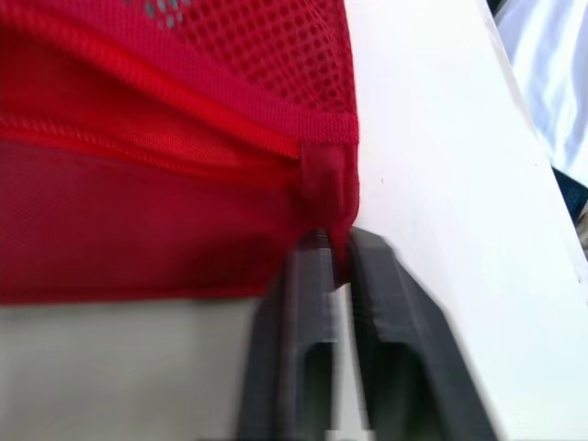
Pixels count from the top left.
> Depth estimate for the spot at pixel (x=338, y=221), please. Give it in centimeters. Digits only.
10.5
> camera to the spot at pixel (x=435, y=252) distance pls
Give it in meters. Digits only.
0.131
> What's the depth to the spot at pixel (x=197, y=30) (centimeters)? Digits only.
9.4
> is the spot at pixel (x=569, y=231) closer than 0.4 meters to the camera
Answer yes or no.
yes
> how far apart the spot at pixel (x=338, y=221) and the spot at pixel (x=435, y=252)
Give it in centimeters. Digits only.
4.8
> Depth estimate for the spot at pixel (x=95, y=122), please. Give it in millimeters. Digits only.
90
